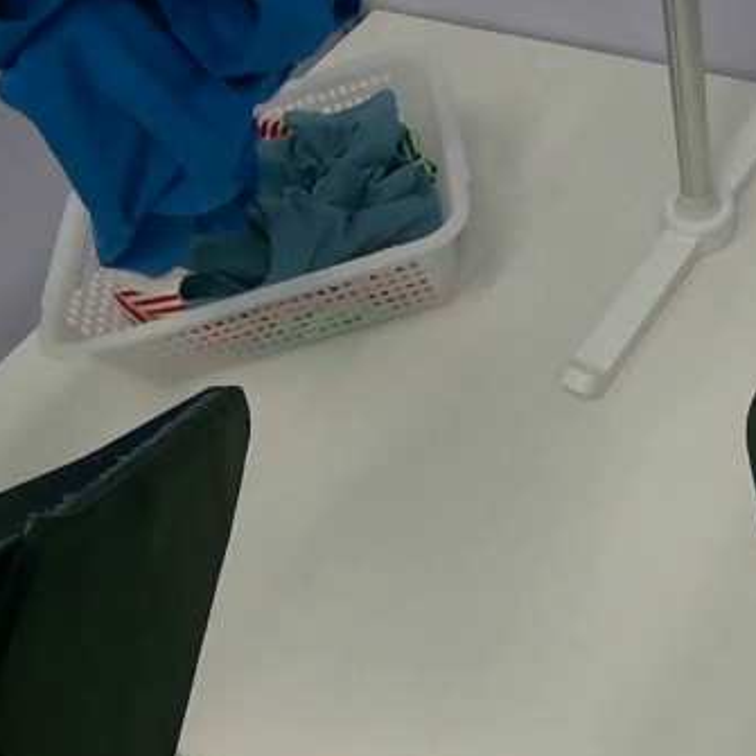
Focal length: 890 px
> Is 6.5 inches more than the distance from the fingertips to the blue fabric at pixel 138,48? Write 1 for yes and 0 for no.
0
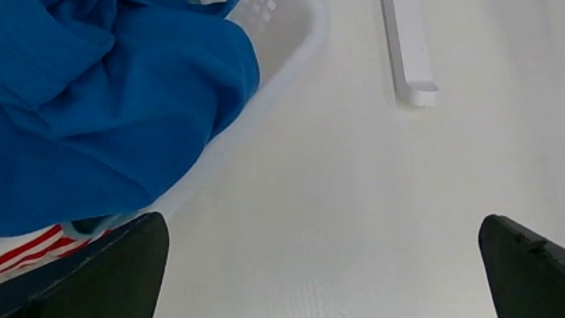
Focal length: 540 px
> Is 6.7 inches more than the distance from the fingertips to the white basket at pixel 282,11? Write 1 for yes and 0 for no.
0
